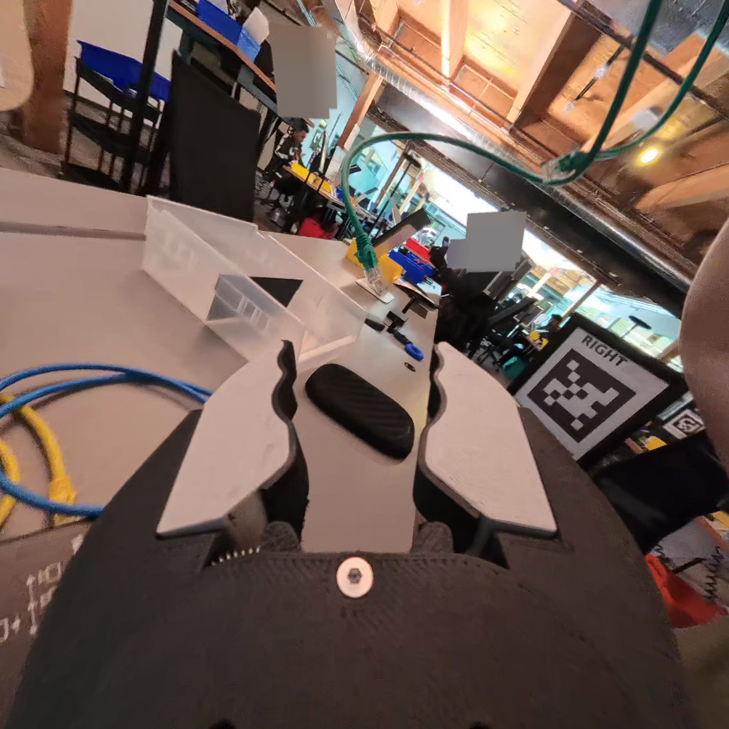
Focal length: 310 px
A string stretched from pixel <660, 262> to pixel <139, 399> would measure 7060mm.
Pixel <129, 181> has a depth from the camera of 1719mm.
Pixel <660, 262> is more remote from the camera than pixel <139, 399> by 4681mm.
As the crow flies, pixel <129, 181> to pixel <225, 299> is 1988mm.
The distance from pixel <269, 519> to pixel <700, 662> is 398mm.
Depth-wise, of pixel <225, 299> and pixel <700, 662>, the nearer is pixel <700, 662>.
